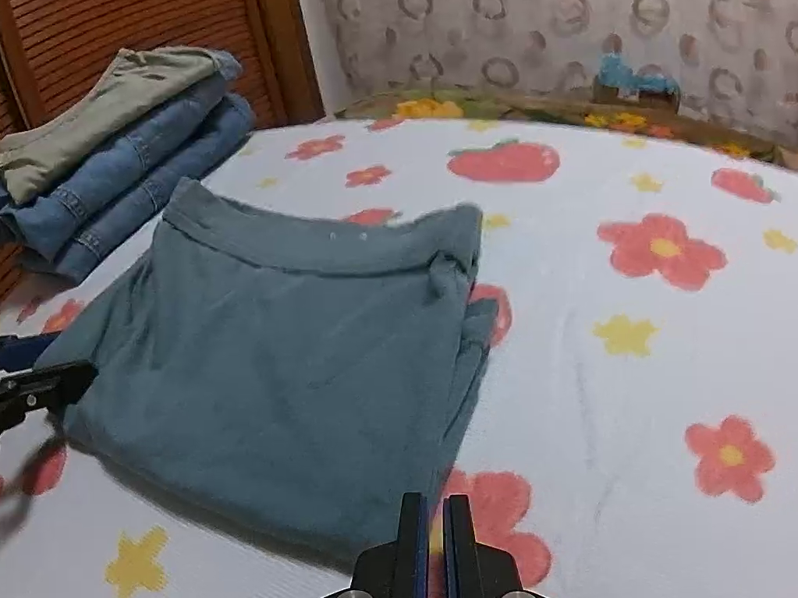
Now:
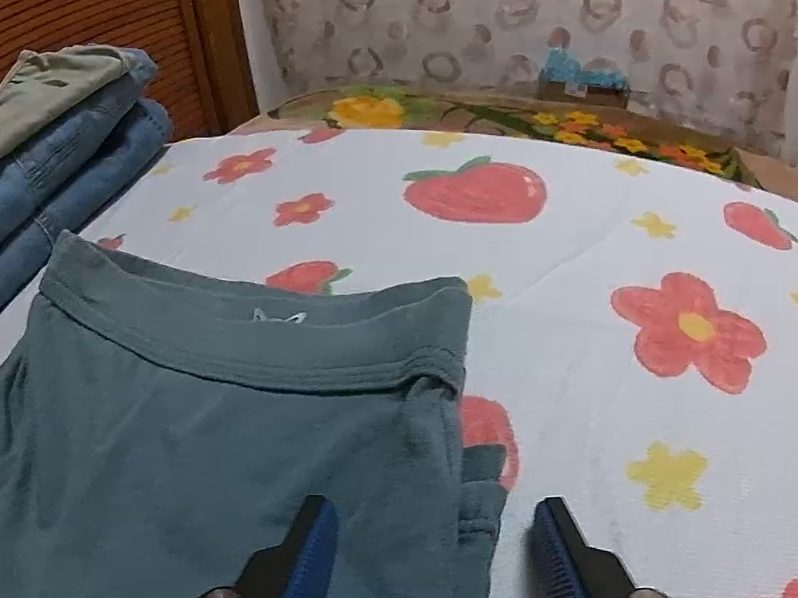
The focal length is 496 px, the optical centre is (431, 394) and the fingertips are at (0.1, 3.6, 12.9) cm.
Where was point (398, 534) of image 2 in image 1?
[419, 345]
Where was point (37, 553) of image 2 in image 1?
[146, 383]
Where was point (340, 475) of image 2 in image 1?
[385, 319]
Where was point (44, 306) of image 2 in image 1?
[167, 228]
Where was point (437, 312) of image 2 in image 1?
[455, 218]
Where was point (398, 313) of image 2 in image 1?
[429, 223]
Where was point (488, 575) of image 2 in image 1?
[478, 376]
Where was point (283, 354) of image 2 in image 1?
[349, 256]
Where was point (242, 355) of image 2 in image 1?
[319, 257]
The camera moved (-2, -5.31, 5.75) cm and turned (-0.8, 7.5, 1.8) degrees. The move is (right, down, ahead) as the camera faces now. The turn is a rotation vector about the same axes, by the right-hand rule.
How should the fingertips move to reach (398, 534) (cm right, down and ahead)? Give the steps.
Same point in image 1: (419, 345)
Lens distortion: small
With the camera's turn undone = (419, 345) rotated by (0.8, -7.5, -1.8) degrees = (352, 339)
Shift in y = 339 - 534 = -195 px
Pixels from centre = 339 - 394 = -55 px
Depth = (focal length * move down - pixels from centre * move ahead) / shift = (496 * (-5.31) - (-55) * 5.75) / (-195) = (-2633.76 - (-316.25)) / (-195) = -2317.51 / (-195) = 11.9 cm
Right of the camera = (x - centre x) * depth / focal length = (398 - 431) * 11.9 / 496 = -0.8 cm
Down from the camera = (y - centre y) * depth / focal length = (534 - 394) * 11.9 / 496 = 3.4 cm
From the fingertips = (right, down, depth) - fingertips = (-0.8, 3.4, 11.9) - (0.1, 3.6, 12.9) = (-0.9, -0.2, -1.0) cm
Would closing now pinch that exact spot? yes
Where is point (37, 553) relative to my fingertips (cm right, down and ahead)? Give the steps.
Same point in image 1: (146, 383)
Lens distortion: too large to triangulate
Depth by eye ~ 11.0 cm
Right of the camera ~ -12.2 cm
Down from the camera ~ 4.9 cm
From the fingertips = (right, down, depth) - fingertips = (-12.2, 4.9, 11.0) - (0.1, 3.6, 12.9) = (-12.3, 1.3, -1.9) cm
Would closing now pinch that exact spot? no
